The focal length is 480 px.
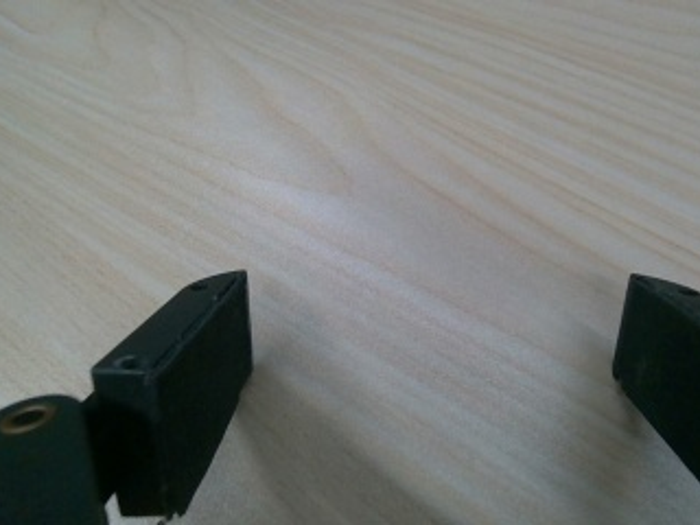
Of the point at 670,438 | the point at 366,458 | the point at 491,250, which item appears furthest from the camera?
the point at 491,250

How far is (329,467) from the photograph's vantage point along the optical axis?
93mm

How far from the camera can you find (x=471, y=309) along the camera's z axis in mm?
107

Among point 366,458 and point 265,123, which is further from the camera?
point 265,123

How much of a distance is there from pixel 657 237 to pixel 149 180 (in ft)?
0.434

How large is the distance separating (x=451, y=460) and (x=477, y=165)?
0.249 ft

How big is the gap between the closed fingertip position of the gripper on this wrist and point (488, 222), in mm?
25

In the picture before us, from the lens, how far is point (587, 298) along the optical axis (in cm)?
10.7

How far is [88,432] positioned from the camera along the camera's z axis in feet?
0.199

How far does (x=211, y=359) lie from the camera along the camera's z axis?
0.074 metres

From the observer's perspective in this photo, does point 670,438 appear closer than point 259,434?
Yes

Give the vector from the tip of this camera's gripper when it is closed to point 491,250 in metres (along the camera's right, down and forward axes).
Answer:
(0.017, -0.009, 0.003)

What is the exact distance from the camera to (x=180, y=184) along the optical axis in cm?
13.0

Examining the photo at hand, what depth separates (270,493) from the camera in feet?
0.300

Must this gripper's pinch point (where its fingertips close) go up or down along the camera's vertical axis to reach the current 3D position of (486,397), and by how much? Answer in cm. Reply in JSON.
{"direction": "down", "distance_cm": 2.2}

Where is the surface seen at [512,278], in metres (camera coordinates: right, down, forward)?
(0.039, 0.004, 0.110)

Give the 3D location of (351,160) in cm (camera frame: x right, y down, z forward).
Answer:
(0.1, -2.8, 13.0)

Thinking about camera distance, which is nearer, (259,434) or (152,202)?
(259,434)

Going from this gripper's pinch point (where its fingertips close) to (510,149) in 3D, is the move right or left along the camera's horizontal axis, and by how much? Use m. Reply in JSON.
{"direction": "right", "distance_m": 0.027}

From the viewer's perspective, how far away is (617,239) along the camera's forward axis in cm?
11.4

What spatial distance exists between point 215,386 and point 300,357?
30mm

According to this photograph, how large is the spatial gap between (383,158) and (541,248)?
0.048m

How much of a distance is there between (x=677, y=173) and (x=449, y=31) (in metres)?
0.083

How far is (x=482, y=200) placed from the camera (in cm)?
12.2

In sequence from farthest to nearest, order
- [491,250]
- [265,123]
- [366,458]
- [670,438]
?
1. [265,123]
2. [491,250]
3. [366,458]
4. [670,438]

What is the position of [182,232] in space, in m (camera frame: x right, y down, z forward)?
(-0.041, -0.007, 0.122)

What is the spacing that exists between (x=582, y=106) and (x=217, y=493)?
0.138 meters
